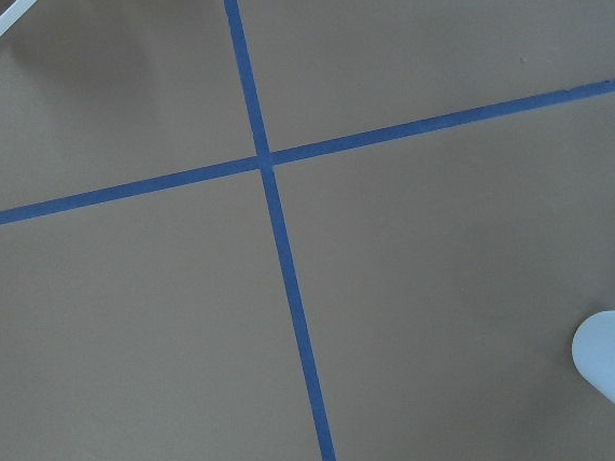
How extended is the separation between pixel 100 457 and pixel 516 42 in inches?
17.47

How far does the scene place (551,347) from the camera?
1.237ft

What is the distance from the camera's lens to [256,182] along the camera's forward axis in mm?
378

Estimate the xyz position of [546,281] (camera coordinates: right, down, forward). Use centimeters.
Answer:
(17.9, 3.8, 37.7)

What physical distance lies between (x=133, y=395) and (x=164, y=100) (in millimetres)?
224

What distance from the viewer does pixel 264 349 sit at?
378 millimetres

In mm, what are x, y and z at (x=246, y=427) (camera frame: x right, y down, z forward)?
(-46, 148, 378)

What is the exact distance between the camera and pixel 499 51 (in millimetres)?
377

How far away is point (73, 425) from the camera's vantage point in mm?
379

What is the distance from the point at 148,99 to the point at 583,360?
14.58 inches

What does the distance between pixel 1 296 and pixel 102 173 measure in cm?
12.1

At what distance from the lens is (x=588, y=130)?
0.377m

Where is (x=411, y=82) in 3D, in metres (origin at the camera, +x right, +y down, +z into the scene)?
(0.079, -0.112, 0.377)

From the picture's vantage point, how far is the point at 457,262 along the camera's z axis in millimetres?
377

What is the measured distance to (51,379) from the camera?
0.379m

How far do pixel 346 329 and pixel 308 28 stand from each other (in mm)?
229

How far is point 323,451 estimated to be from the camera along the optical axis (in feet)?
1.240

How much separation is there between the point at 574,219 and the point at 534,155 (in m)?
0.056
